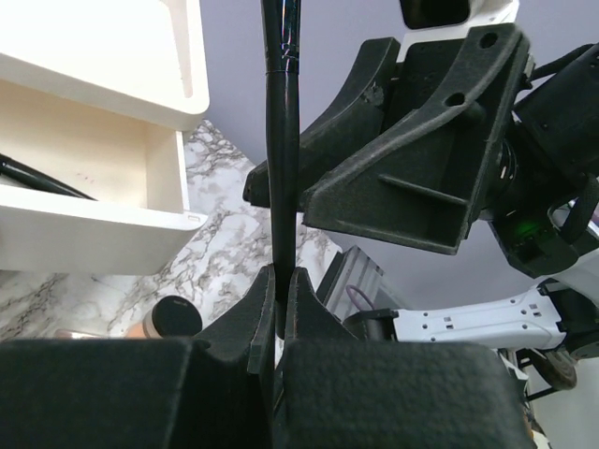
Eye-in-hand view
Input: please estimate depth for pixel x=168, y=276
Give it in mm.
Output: 487
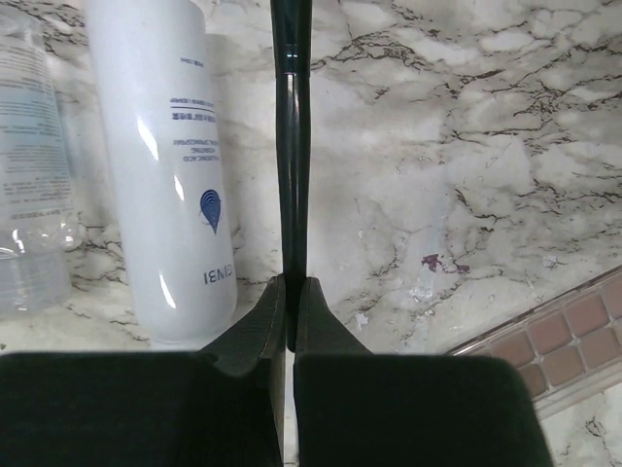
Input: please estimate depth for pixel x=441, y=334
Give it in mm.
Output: 199
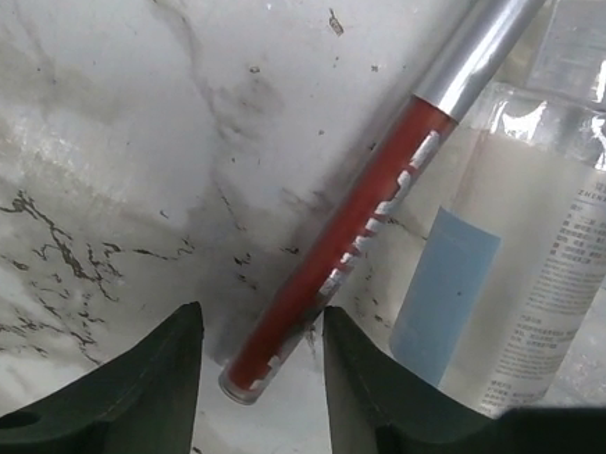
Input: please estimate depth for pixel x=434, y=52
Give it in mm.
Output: 139
